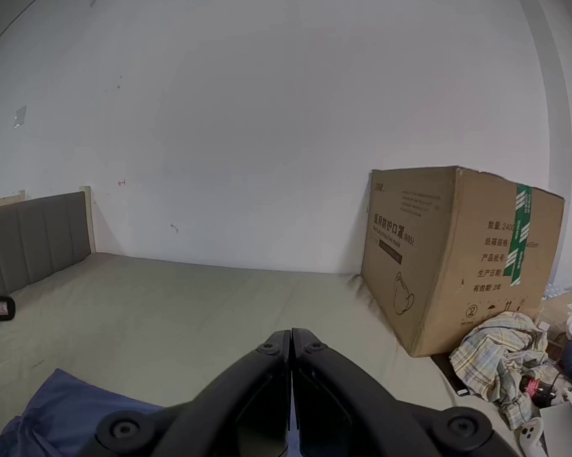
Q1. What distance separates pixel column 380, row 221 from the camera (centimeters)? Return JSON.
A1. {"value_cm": 88}

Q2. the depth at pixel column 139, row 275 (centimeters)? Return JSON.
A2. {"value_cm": 90}

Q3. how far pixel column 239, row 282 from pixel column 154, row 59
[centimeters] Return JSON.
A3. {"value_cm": 120}

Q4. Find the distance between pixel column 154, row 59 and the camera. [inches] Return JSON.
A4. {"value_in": 36}

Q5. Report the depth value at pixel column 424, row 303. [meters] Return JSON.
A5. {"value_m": 0.51}

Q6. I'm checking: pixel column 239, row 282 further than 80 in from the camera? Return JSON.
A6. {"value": false}

